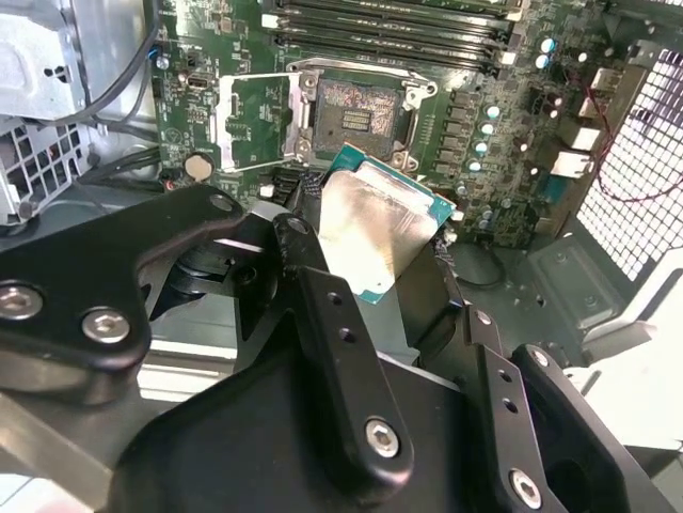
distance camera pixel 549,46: 10.3 inches
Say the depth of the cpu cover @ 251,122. 12.0 inches
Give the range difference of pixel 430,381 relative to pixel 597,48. -7.2 inches
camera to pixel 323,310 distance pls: 3.2 inches
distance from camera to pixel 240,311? 4.3 inches
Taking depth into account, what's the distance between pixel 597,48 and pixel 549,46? 1.4 inches
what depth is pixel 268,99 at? 11.6 inches
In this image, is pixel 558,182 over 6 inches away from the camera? yes
